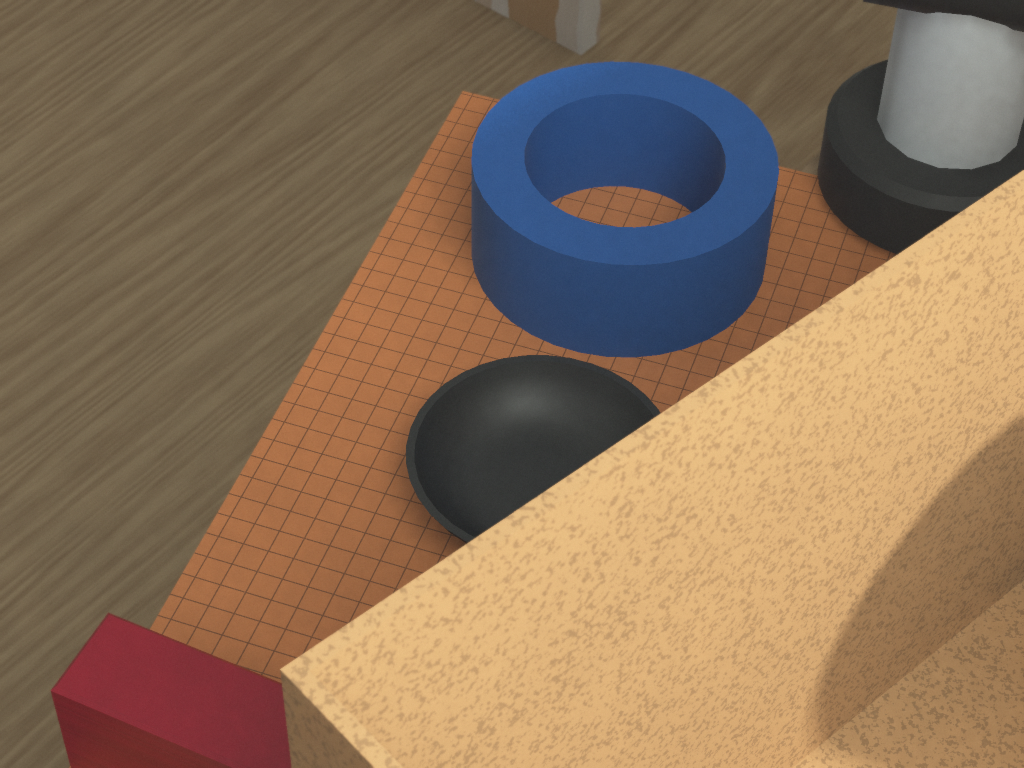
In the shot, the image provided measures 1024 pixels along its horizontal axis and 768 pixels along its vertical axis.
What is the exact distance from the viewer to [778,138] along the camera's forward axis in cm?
215.2

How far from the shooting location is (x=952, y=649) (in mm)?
685

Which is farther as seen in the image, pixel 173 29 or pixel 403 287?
pixel 173 29

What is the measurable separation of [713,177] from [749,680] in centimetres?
27.4

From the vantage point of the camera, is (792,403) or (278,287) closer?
(792,403)

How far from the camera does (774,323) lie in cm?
78.9

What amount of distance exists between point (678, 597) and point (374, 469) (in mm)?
239

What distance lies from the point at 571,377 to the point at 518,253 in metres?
0.051

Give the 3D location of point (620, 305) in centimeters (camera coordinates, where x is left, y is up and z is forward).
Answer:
(-4.0, 2.9, 75.6)

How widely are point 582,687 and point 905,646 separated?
7.34 inches

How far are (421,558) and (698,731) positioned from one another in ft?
0.523

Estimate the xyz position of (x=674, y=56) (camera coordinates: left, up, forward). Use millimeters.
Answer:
(-176, 354, 2242)

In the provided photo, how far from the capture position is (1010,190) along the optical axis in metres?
0.515

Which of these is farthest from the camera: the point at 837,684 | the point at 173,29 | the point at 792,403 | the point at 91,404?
the point at 173,29

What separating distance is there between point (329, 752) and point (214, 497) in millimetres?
1417

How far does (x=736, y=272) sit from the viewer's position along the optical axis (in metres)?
0.767

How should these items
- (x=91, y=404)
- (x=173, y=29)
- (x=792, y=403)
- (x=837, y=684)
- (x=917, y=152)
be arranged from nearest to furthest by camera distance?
1. (x=792, y=403)
2. (x=837, y=684)
3. (x=917, y=152)
4. (x=91, y=404)
5. (x=173, y=29)

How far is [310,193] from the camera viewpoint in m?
2.084

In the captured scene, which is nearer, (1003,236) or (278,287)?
(1003,236)

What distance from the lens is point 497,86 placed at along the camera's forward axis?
2203 mm

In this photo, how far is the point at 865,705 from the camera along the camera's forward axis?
667mm

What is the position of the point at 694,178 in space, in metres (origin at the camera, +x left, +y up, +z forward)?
(-0.072, 0.081, 0.818)

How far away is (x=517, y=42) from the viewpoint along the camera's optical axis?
2.255 metres
